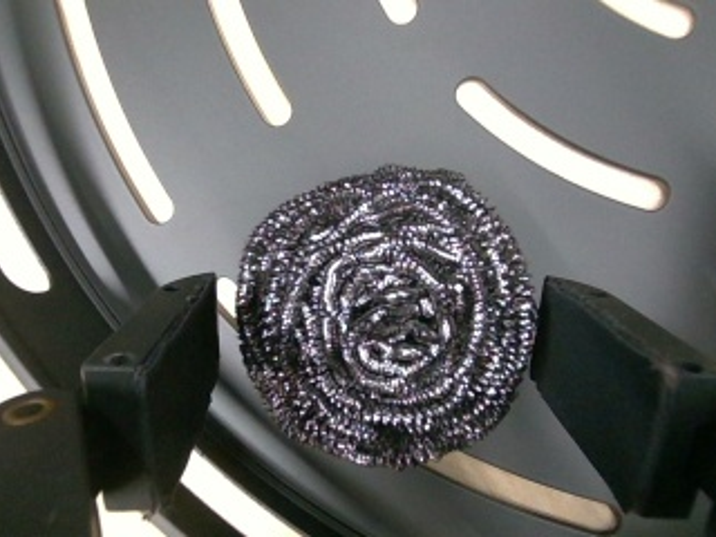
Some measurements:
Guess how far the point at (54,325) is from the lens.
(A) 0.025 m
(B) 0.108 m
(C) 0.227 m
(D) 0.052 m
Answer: (B) 0.108 m
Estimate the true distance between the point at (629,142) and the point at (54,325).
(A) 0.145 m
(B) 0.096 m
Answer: (A) 0.145 m
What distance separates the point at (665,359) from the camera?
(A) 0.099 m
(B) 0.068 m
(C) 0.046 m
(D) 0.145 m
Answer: (B) 0.068 m
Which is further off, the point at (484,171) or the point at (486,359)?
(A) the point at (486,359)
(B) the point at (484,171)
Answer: (B) the point at (484,171)
